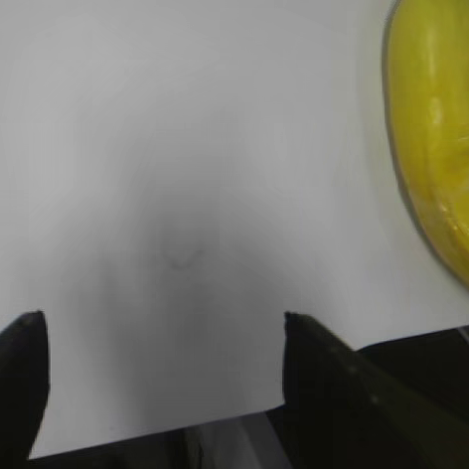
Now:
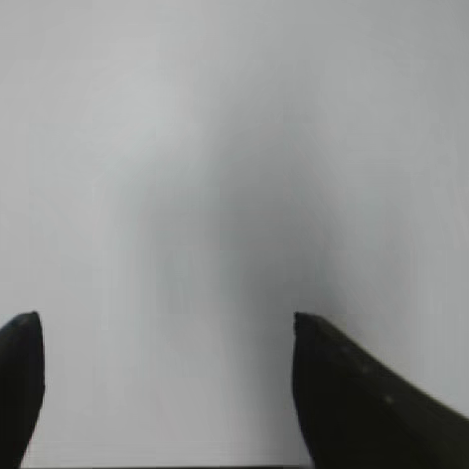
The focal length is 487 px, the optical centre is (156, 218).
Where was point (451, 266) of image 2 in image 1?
[324, 193]
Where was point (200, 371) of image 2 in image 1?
hidden
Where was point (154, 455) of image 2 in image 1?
out of view
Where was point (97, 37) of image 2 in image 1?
out of view
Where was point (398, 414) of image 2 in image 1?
on the gripper
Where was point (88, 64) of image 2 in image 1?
out of view
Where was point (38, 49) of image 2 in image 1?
out of view
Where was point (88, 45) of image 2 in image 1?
out of view
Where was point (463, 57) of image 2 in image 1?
out of view
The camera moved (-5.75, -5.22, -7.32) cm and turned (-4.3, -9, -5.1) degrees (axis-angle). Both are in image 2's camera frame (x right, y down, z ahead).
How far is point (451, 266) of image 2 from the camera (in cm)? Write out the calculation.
Match in image 1: (324, 193)
Lens distortion: small
Without the rotation = (324, 193) rotated by (4.3, 9, 5.1) degrees = (420, 173)
Parallax in y = 173 - 266 = -93 px
Pixels from centre = 173 - 218 = -45 px
Depth = (focal length * move down - pixels from centre * move ahead) / parallax = (487 * (-5.22) - (-45) * (-7.32)) / (-93) = (-2542.14 - 329.4) / (-93) = -2871.54 / (-93) = 30.9 cm
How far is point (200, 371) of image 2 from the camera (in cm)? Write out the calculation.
Match in image 1: hidden, so can't triangulate
Depth ~ 31.9 cm
